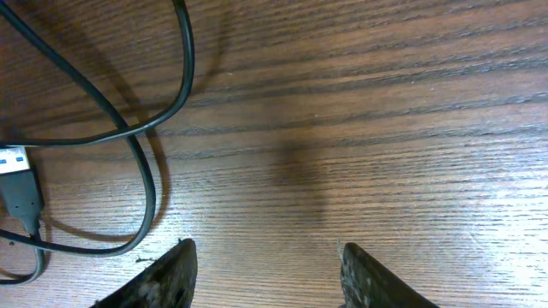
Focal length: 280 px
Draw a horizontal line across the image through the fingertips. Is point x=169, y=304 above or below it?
below
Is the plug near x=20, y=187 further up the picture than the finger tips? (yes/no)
yes
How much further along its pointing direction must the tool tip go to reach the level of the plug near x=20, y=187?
5.2 cm
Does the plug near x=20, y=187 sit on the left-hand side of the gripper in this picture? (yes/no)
yes
